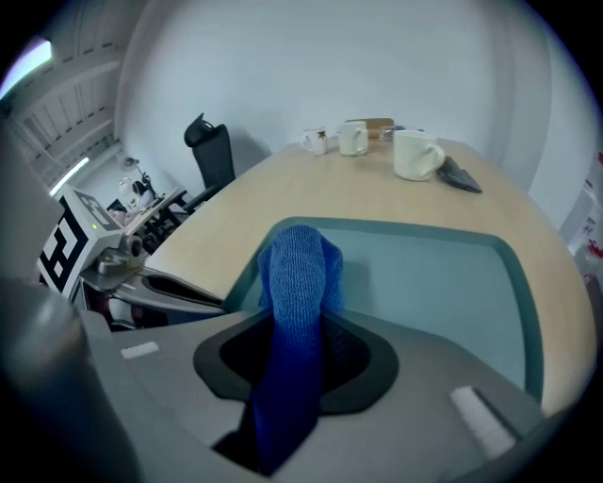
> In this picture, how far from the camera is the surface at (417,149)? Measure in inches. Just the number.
7.3
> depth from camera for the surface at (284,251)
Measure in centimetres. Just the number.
10.8
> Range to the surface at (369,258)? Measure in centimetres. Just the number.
14.8
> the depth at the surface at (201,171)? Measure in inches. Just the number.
37.8
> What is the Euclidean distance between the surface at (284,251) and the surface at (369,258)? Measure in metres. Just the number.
0.100
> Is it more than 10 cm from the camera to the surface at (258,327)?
No
